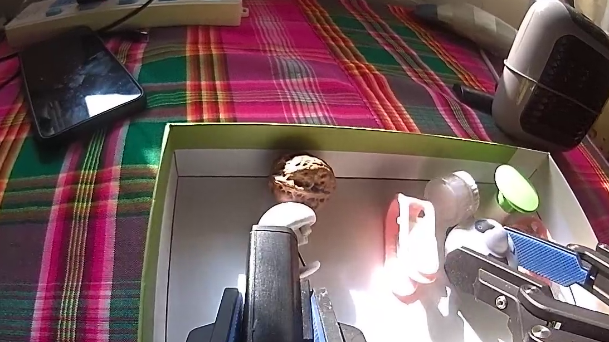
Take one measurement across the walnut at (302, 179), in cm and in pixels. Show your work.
Real size ≈ 3.0 cm
Edge pixels: (271, 173), (335, 187)
Apparent size = √((335 − 271)² + (187 − 173)²) = 66 px
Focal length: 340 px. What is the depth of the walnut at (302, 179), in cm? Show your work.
Depth = focal length × real size / apparent size = 340 × 3.0 / 66 = 15.5 cm
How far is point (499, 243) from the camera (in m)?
0.141
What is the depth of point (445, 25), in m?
0.375
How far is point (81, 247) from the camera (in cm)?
14.2
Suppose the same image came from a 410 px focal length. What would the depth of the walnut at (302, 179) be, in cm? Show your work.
Depth = focal length × real size / apparent size = 410 × 3.0 / 66 = 18.6 cm
